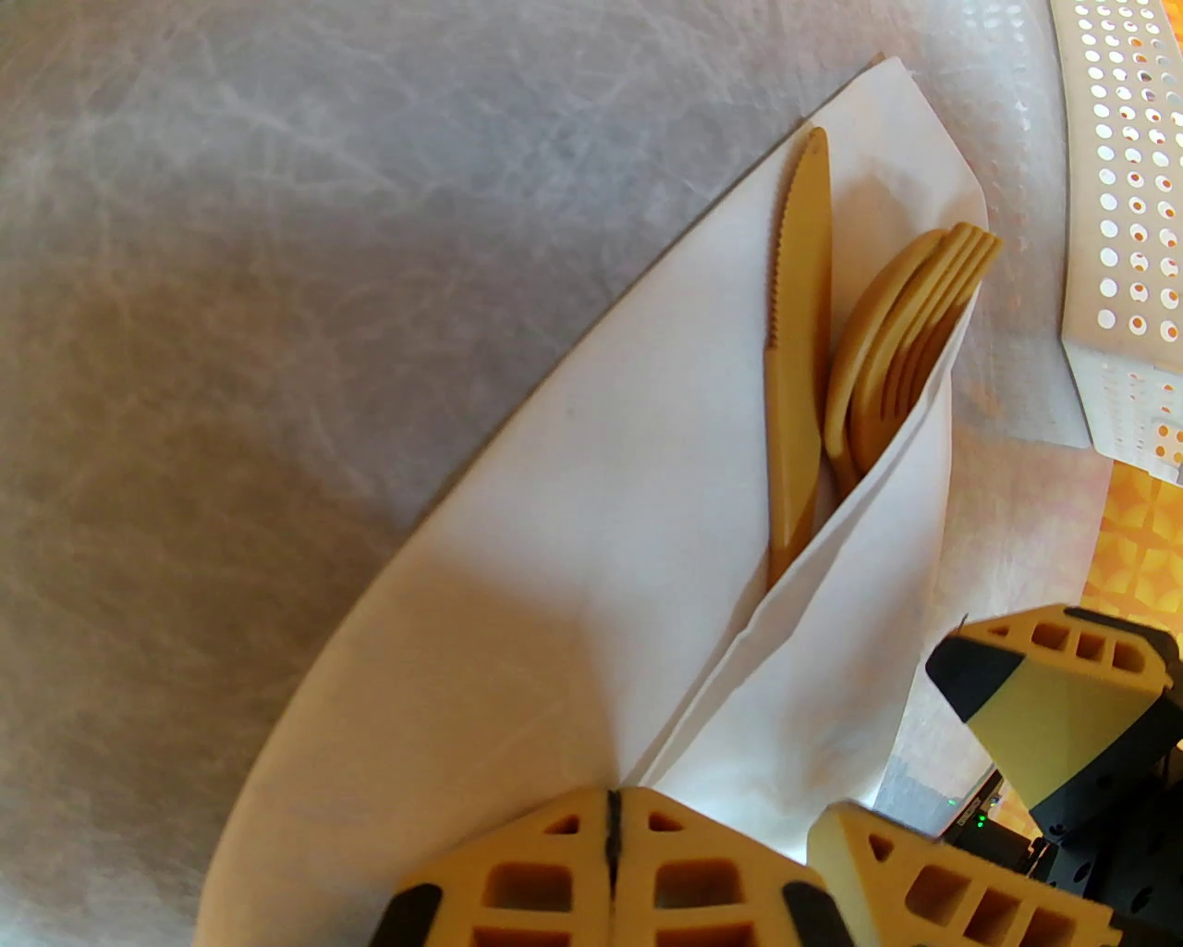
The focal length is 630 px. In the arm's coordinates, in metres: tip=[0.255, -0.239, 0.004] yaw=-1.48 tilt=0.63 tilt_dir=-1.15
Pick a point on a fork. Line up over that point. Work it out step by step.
Fork: at (932, 298)
Spot straight below the gripper: (561, 779)
Gap right in the picture ≈ 0.061 m
Gap up in the picture ≈ 0.077 m
Picture right, in the arm's axes = (cos(yaw), sin(yaw)) = (cos(-1.48), sin(-1.48)) = (0.091, -0.996)
Picture up, in the arm's axes = (-sin(yaw), cos(yaw)) = (0.996, 0.091)
Move = gap right × picture right + gap up × picture up = 0.061 × (0.091, -0.996) + 0.077 × (0.996, 0.091) = (0.082, -0.054) m
New position = tip + move = (0.255, -0.239) + (0.082, -0.054) = (0.337, -0.293) m
Length of the move = √(0.082² + (-0.054)²) = 0.098 m
Lined up to begin with (within 0.02 m)? 0.098 ≥ 0.02, so no
